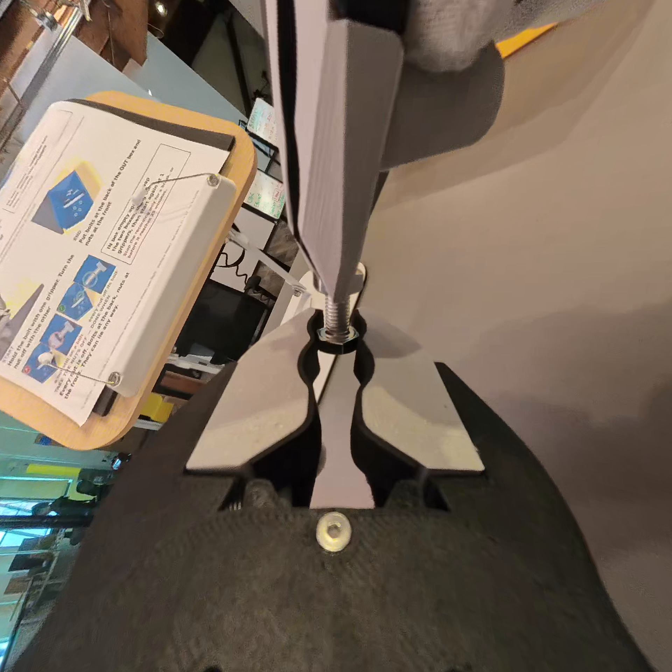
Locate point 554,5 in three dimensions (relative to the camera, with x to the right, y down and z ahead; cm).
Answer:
(5.0, -7.6, 6.5)

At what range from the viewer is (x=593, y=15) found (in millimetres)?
230

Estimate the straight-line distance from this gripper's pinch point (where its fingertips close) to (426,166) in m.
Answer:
0.279

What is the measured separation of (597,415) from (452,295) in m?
0.121

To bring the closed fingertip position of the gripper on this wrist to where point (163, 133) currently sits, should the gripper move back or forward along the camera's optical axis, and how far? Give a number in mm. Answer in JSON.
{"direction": "forward", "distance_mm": 147}

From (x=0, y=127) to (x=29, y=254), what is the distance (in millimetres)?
4186

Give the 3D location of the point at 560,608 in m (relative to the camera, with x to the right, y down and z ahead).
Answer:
(0.032, 0.039, 0.041)

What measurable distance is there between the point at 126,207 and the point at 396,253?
278 mm

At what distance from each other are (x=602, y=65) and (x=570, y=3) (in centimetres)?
23.3

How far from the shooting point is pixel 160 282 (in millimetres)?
238

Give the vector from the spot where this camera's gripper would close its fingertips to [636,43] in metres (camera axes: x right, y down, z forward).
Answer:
(0.207, -0.191, 0.052)

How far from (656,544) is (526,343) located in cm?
10.1

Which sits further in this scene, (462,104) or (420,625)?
(462,104)

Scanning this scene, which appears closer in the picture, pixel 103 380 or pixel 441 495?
pixel 441 495

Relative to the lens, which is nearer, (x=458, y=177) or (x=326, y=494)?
(x=326, y=494)

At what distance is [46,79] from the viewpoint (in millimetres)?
3038

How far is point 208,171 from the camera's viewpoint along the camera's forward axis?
10.69 inches

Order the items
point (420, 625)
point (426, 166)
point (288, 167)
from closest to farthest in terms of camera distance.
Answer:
point (420, 625) → point (288, 167) → point (426, 166)

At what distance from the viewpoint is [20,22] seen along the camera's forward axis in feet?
9.362

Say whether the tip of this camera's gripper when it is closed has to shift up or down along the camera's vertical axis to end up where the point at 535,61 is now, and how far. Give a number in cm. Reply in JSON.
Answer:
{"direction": "up", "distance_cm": 24.2}

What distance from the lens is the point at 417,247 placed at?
28.3cm

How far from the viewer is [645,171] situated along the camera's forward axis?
0.535 feet

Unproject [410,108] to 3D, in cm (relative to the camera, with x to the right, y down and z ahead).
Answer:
(1.8, -5.5, 6.8)

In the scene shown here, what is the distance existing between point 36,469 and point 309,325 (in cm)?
606.9

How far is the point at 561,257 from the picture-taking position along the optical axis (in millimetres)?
180

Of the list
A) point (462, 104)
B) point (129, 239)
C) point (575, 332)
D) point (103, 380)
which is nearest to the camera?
point (462, 104)

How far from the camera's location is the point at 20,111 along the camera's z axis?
9.196 ft
